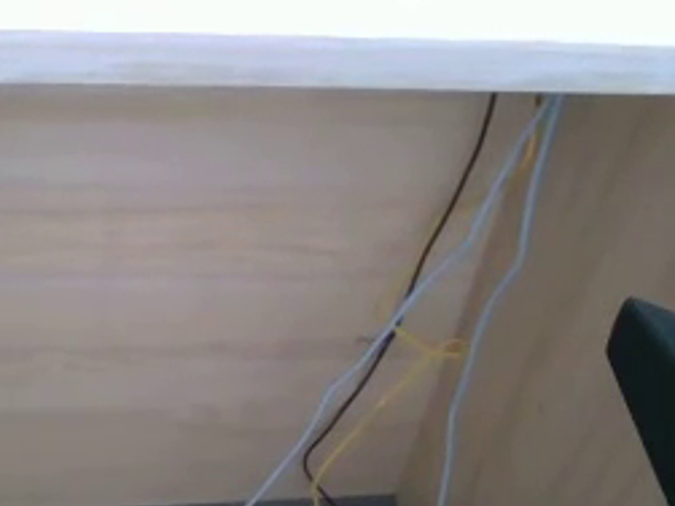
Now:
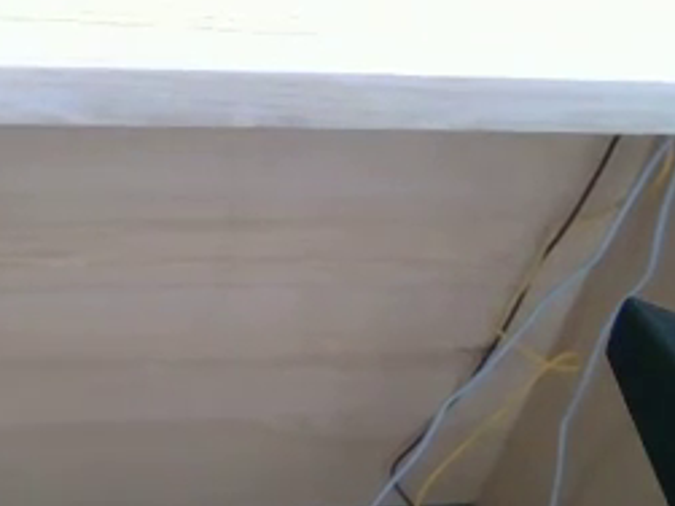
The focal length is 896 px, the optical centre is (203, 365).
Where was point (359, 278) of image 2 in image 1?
[244, 266]
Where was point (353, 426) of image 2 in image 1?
[259, 416]
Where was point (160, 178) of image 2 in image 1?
[31, 166]
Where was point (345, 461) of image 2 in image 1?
[256, 452]
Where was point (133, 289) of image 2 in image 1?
[18, 276]
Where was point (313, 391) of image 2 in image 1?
[214, 380]
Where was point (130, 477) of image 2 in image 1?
[41, 466]
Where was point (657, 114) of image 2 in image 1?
[237, 63]
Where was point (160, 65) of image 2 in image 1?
out of view
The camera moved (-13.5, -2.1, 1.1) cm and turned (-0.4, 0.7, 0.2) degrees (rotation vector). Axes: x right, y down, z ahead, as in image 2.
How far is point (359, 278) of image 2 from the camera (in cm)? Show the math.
Same point in image 1: (244, 266)
Lens distortion: small
With the camera's turn undone = (244, 266) rotated by (0.4, -0.7, -0.2) degrees = (233, 260)
Shift in x = 233 - 359 = -126 px
Pixels from centre = 233 - 203 = 30 px
Depth = (focal length * move right - pixels from centre * move ahead) / shift = (896 * (-13.5) - 30 * 1.1) / (-126) = (-12096 - 33) / (-126) = -12129 / (-126) = 96.3 cm
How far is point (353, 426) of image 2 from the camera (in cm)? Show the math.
Same point in image 1: (259, 416)
Lens distortion: small
With the camera's turn undone = (259, 416) rotated by (0.4, -0.7, -0.2) degrees = (248, 410)
Shift in x = 248 - 353 = -105 px
Pixels from centre = 248 - 203 = 45 px
Depth = (focal length * move right - pixels from centre * move ahead) / shift = (896 * (-13.5) - 45 * 1.1) / (-105) = (-12096 - 49.5) / (-105) = -12145.5 / (-105) = 115.7 cm
